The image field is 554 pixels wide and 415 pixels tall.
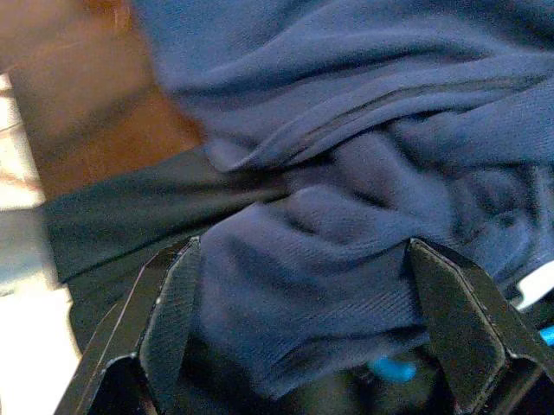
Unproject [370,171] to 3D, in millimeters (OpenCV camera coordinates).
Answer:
(31, -10, 117)

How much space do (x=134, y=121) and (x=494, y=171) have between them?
0.687ft

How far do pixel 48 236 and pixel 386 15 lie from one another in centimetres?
20.9

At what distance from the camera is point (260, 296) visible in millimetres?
111

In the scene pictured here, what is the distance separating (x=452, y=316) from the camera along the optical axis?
0.083 metres

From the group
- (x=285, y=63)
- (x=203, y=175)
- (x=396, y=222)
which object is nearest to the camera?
(x=396, y=222)

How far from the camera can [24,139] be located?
0.771 feet

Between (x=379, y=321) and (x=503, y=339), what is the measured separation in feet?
0.125

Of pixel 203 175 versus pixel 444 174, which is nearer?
pixel 444 174

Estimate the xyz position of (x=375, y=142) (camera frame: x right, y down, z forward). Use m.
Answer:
(0.033, -0.020, 0.117)

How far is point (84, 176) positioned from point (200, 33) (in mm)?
125

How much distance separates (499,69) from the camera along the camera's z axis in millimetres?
111

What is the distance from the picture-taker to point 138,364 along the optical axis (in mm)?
65

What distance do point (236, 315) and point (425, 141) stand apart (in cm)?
8.1

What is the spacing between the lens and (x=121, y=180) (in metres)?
0.208

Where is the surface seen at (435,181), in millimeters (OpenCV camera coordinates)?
(51, -7, 113)

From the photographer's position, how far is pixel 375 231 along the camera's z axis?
10.4cm

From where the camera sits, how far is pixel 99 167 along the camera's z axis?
0.744 feet

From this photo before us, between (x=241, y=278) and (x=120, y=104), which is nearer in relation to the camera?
(x=241, y=278)

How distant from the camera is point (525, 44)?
0.118 m

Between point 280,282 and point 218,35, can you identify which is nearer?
point 280,282

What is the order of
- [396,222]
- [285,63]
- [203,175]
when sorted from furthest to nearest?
[203,175]
[285,63]
[396,222]

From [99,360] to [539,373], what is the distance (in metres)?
0.079
